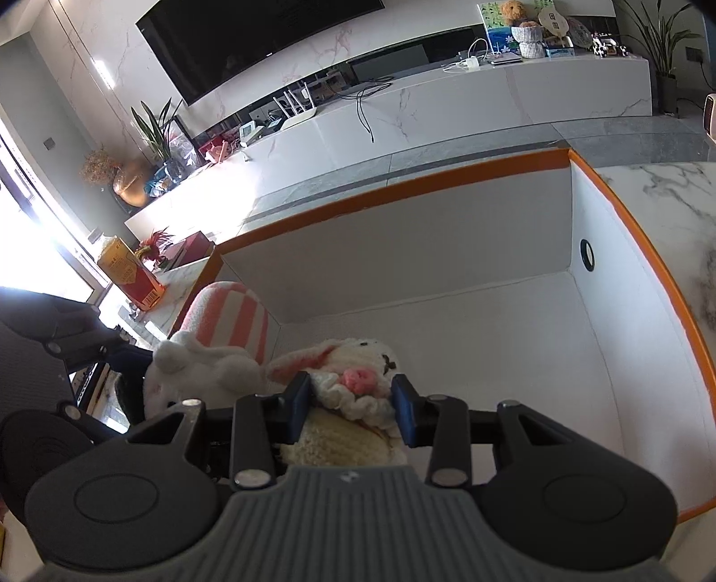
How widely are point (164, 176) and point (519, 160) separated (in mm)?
2349

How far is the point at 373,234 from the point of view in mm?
250

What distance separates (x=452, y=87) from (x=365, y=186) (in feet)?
2.002

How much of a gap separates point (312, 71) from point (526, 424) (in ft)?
6.091

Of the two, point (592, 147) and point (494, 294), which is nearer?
point (494, 294)

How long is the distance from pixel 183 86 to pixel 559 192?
2.026m

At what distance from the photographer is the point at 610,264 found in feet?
0.523

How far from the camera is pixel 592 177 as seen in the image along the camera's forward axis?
152mm

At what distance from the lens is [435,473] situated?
5.9 cm

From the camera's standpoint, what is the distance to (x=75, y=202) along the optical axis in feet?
6.188

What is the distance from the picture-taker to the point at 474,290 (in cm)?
28.2

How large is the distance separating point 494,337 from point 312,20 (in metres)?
1.629

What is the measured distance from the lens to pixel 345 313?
0.323 metres

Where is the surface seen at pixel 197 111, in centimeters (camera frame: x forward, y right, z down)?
(167.5, -97.0, -117.7)

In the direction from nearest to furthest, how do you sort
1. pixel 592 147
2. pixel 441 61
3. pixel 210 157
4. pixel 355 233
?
pixel 355 233 < pixel 592 147 < pixel 441 61 < pixel 210 157

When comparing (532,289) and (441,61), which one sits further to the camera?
(441,61)

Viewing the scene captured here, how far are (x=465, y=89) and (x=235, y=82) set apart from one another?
124.1 cm

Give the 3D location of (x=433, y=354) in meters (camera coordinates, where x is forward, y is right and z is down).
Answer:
(0.260, 0.064, 0.042)

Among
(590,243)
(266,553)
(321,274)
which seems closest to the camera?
(266,553)

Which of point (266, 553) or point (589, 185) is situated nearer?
point (266, 553)

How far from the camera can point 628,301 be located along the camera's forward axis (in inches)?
5.51

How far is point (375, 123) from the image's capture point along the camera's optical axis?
1405 mm

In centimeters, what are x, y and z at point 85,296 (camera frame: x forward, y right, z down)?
(218.8, -228.4, -4.0)
